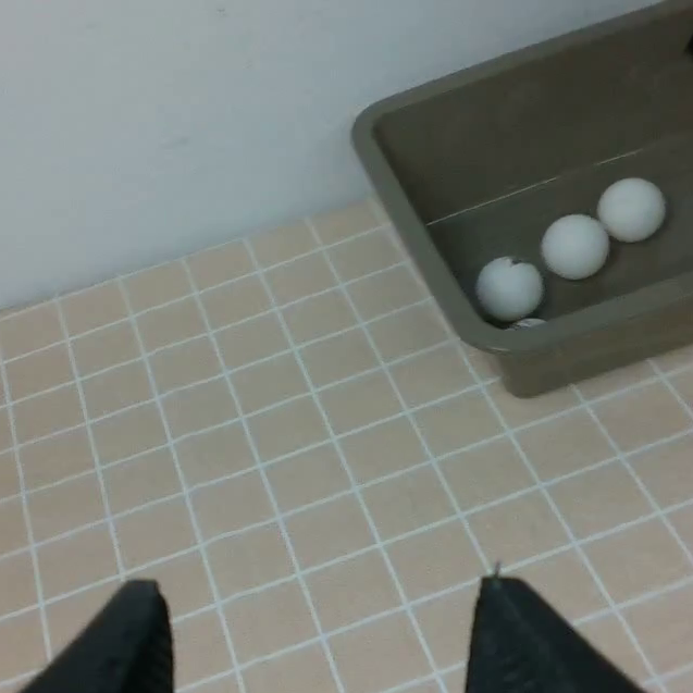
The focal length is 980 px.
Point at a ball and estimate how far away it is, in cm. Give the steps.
Pixel: (630, 202)
Opposite edges: (614, 183), (650, 235)
Size in the image = √((650 − 614)² + (235 − 183)²) = 63 px
Physical size ≈ 3.9 cm
Distance from the camera = focal length × physical size / size in the image = 980 × 3.9 / 63 = 60.7 cm
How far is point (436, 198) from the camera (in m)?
0.664
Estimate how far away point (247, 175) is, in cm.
67.2
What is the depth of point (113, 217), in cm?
66.9
